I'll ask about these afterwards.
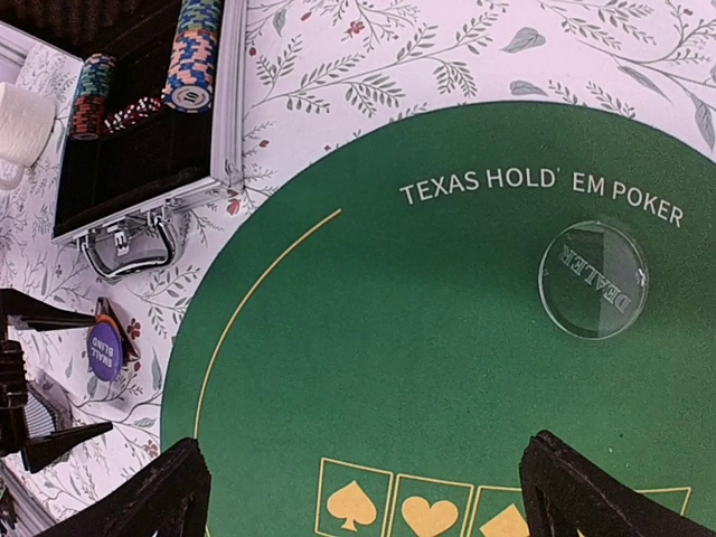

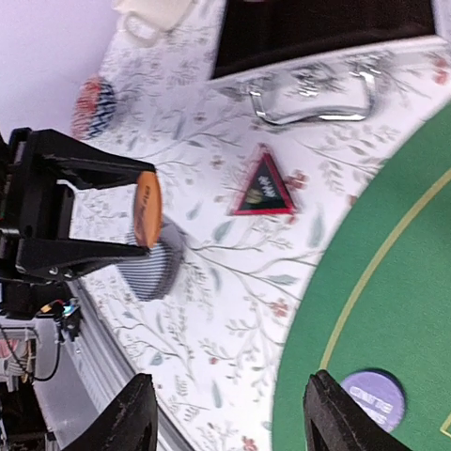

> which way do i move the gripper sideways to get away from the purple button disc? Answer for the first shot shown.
Right.
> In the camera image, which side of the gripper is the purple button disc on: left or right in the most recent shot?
Right.
